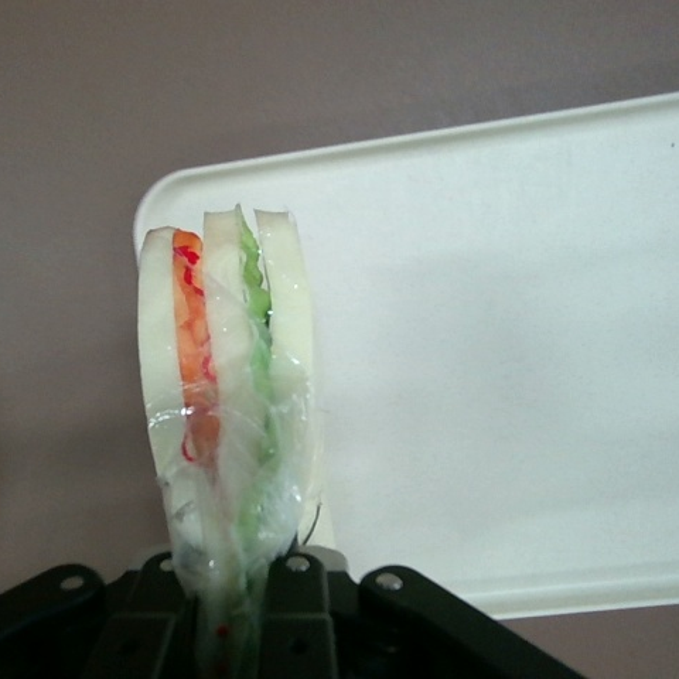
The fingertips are 145mm off the work surface.
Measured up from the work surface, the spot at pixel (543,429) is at 0mm.
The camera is 301mm above the work surface.
